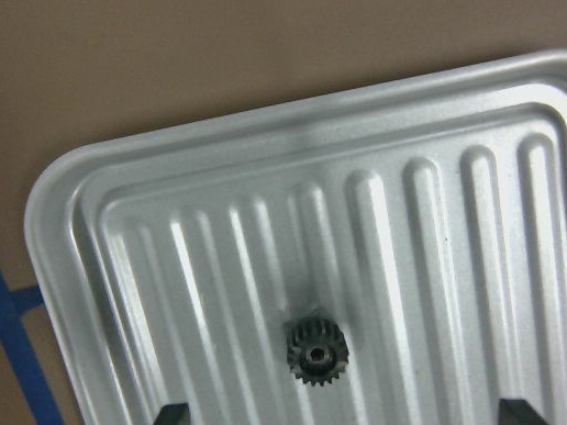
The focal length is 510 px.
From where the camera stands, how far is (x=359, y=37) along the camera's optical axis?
0.17 m

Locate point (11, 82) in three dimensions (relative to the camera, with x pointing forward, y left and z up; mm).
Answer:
(168, 87, 42)

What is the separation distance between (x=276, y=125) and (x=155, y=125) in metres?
0.04

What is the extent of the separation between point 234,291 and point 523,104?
0.12 m

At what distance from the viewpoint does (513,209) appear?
17.5cm

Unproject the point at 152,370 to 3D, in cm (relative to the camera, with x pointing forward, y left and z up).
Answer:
(18.6, 4.8, -5.8)

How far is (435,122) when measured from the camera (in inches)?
6.68

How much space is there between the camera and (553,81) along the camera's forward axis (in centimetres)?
16.7

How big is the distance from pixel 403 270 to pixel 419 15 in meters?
0.09

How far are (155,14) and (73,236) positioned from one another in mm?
78

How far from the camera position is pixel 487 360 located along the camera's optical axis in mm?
186

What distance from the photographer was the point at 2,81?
0.552 ft

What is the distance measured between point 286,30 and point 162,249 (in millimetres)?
85

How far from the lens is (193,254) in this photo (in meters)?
0.18

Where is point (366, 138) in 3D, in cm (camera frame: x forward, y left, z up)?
(17.0, -2.8, 2.5)

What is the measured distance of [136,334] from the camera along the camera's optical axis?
0.599 ft

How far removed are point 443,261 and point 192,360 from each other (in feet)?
0.32

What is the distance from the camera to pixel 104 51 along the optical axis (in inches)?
6.58
